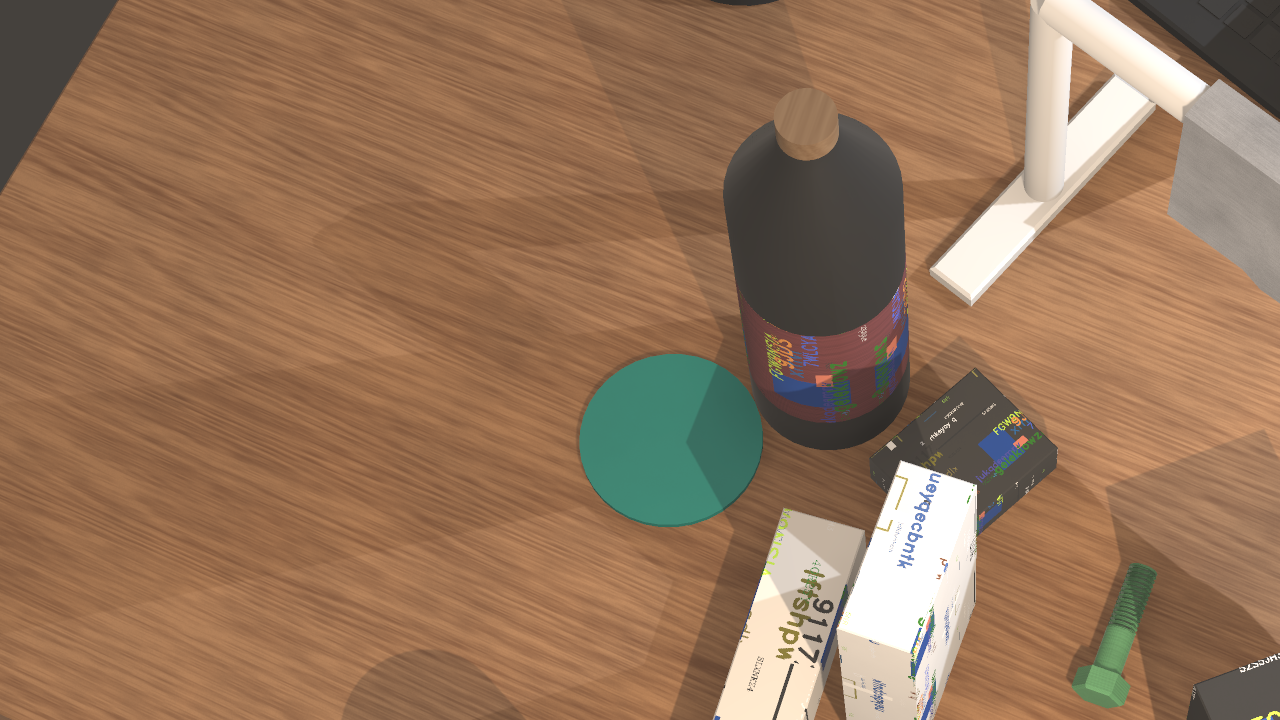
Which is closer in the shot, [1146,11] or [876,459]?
[876,459]

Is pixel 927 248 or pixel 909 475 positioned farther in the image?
pixel 927 248

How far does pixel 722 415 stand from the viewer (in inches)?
71.69

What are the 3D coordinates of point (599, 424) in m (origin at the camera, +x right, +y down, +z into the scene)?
(-0.022, 0.036, 1.825)

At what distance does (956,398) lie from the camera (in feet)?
5.85

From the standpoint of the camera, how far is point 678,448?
181.6 cm

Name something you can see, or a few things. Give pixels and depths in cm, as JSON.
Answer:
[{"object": "bolt", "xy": [1116, 642], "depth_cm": 173.3}, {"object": "bottle", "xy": [820, 273], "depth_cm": 160.0}]

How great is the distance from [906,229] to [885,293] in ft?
0.68

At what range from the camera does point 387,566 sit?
5.931 ft

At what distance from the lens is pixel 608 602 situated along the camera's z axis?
1788 millimetres

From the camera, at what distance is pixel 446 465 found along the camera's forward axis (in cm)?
182.8

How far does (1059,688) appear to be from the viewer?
1747 mm

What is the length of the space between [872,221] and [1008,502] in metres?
0.25

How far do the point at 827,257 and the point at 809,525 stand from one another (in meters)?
0.21

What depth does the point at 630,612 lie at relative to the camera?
1.78 metres

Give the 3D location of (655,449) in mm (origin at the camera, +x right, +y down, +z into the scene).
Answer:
(9, 49, 1816)

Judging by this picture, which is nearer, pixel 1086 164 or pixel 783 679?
pixel 783 679

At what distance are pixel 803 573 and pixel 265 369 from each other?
33.7 cm
